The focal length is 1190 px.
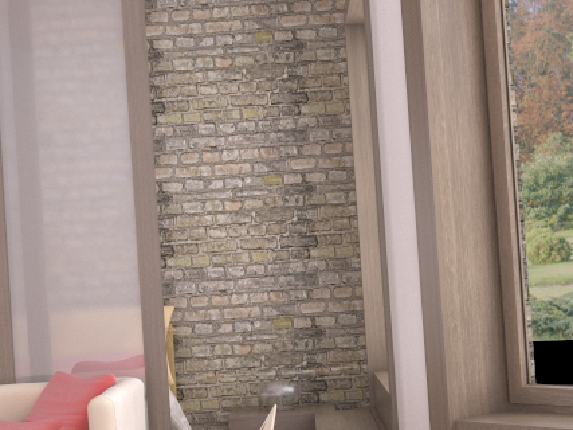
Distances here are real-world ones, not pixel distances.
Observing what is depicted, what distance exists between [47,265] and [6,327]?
339 millimetres

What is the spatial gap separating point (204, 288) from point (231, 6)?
198 cm

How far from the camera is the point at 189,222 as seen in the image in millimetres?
8278

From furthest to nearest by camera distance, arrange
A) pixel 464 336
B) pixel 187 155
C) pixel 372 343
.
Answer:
1. pixel 187 155
2. pixel 372 343
3. pixel 464 336

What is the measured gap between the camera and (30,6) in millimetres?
5496

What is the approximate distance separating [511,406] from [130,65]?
2.33 meters

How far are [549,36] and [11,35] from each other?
243cm

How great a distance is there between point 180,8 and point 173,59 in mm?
360

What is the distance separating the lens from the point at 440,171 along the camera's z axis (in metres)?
5.21

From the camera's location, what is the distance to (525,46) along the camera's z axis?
527 cm

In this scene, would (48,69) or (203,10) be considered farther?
(203,10)

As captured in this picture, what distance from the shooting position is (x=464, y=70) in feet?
17.6

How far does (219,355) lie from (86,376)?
2863mm

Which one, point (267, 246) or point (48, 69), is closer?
point (48, 69)

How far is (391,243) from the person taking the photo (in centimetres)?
557

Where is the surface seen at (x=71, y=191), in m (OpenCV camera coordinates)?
(-0.99, -0.11, 5.45)

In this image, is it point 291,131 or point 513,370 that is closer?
point 513,370

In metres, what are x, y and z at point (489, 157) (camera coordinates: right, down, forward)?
(0.92, -0.26, 5.42)

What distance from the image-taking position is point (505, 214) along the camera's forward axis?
17.5 feet

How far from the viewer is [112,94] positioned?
18.0 ft

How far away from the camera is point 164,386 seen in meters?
5.40

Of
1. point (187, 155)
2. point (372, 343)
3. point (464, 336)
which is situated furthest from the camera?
point (187, 155)

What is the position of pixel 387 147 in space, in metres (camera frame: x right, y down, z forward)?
(0.46, -0.31, 5.44)
